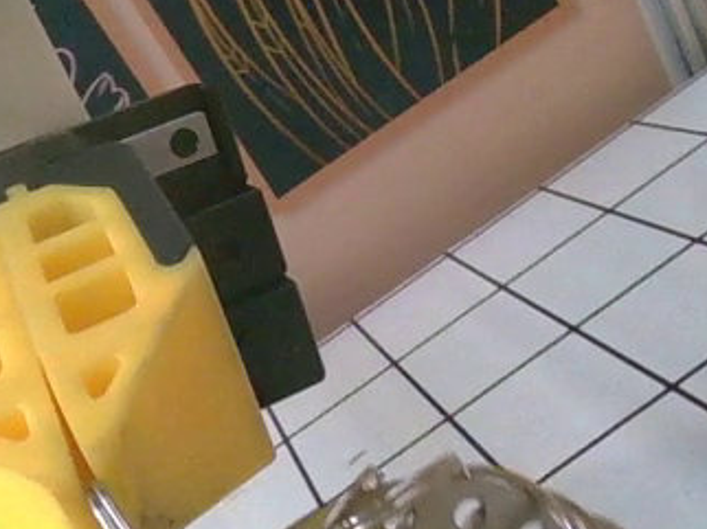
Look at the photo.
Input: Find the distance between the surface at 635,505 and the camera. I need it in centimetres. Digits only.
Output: 43.1
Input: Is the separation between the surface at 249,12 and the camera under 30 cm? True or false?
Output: false
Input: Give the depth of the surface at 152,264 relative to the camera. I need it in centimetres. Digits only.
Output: 11.7
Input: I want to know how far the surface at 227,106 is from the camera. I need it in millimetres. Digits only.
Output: 740
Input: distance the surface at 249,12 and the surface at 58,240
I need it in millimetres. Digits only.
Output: 638
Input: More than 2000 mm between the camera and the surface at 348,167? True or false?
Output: false
